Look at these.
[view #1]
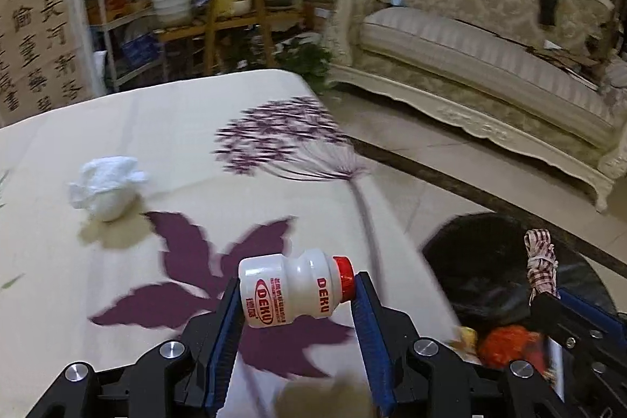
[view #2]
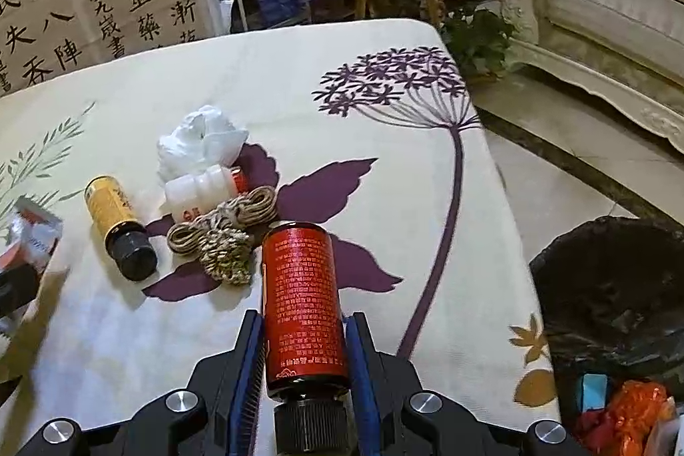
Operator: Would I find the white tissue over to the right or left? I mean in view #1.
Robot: left
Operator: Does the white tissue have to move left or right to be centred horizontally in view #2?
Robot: right
